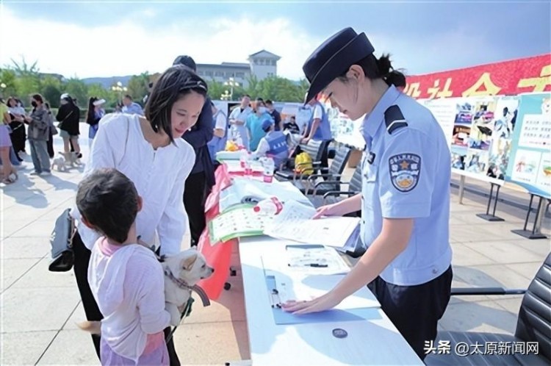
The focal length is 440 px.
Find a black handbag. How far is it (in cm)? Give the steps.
Pixel: (62, 243)
Opposite edges: (59, 271), (67, 209)
Size in the image = √((67 − 59)² + (271 − 209)²) = 63 px
Physical size ≈ 24.4 cm
Distance = focal length × physical size ÷ size in the image = 440 × 24.4 ÷ 63 = 170.4 cm
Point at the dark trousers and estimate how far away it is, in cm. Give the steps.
Pixel: (415, 307)
Opposite edges: (367, 286), (441, 316)
Size in the image = √((441 − 367)² + (316 − 286)²) = 80 px
Physical size ≈ 26.3 cm
Distance = focal length × physical size ÷ size in the image = 440 × 26.3 ÷ 80 = 144.7 cm
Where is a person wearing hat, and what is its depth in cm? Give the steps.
Pixel: (389, 189)
Opposite edges: (359, 34), (421, 357)
Size in the image = √((421 − 359)² + (357 − 34)²) = 329 px
Physical size ≈ 97.9 cm
Distance = focal length × physical size ÷ size in the image = 440 × 97.9 ÷ 329 = 130.9 cm
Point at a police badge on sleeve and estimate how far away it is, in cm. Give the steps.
Pixel: (405, 171)
Opposite edges: (402, 191), (406, 153)
Size in the image = √((406 − 402)² + (191 − 153)²) = 38 px
Physical size ≈ 10.4 cm
Distance = focal length × physical size ÷ size in the image = 440 × 10.4 ÷ 38 = 120.4 cm
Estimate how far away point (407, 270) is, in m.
1.389
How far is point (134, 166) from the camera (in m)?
1.601
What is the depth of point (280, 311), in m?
1.344
